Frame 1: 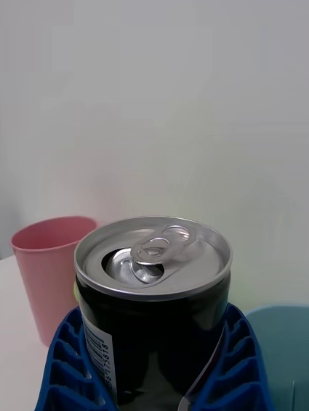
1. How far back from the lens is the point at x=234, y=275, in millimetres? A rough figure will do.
412 millimetres
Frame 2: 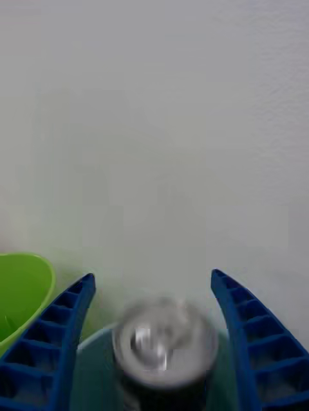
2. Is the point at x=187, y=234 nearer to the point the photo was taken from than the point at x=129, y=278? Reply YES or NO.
YES
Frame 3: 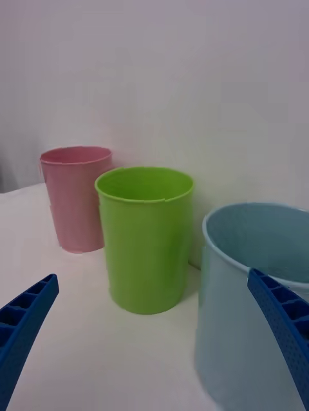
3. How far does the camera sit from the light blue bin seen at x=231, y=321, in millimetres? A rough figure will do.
246 millimetres
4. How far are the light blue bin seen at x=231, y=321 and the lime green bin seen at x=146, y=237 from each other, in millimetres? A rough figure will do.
164 millimetres
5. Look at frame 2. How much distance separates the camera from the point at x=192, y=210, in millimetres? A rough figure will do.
225 millimetres
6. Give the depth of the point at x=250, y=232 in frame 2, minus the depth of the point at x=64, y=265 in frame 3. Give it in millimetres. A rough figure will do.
-361 millimetres
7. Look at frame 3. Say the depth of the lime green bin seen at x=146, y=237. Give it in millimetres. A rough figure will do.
367 millimetres
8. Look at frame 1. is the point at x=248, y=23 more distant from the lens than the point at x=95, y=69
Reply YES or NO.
NO
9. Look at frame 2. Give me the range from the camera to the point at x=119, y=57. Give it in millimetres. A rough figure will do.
198 millimetres
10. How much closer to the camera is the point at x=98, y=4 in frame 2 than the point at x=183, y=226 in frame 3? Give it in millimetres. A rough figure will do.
200 millimetres
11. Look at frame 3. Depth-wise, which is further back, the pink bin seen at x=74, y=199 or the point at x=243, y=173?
the pink bin seen at x=74, y=199
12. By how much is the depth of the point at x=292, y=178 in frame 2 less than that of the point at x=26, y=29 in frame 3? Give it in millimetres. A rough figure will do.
581 millimetres
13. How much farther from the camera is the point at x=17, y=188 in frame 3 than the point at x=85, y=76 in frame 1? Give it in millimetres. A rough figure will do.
857 millimetres
